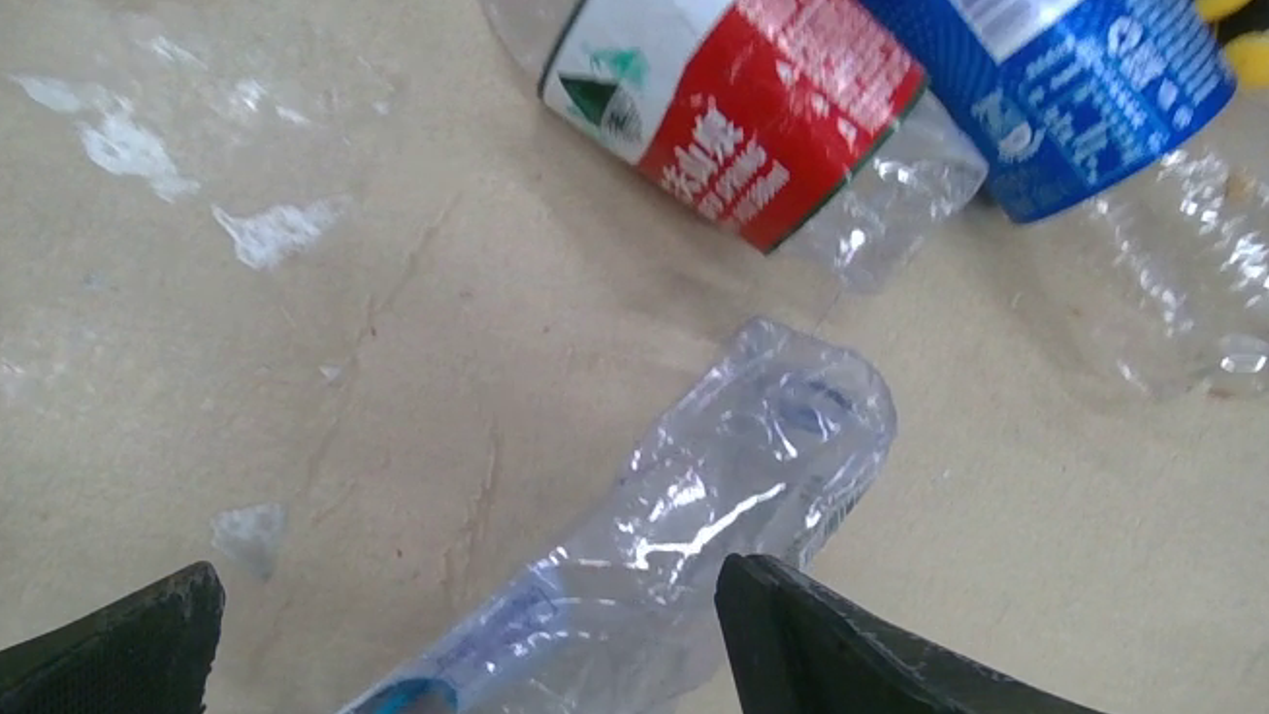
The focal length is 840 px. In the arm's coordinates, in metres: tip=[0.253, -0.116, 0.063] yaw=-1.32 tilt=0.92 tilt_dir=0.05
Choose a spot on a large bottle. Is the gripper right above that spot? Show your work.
Large bottle: pixel (1165, 189)
Spot straight below the gripper: (435, 542)
Offset right in the image: about 0.162 m
Offset up in the image: about 0.084 m
Image right, in the arm's axes = (cos(yaw), sin(yaw)) = (cos(-1.32), sin(-1.32)) = (0.248, -0.969)
Image up, in the arm's axes = (-sin(yaw), cos(yaw)) = (0.969, 0.248)
Move = offset right * image right + offset up * image up = 0.162 * (0.248, -0.969) + 0.084 * (0.969, 0.248) = (0.122, -0.136) m
Target = tip + move = (0.253, -0.116) + (0.122, -0.136) = (0.375, -0.252) m
Distance to move = sqrt(0.122^2 + (-0.136)^2) = 0.183 m
Lined up (within 0.02 m)? 0.183 >= 0.02, so no
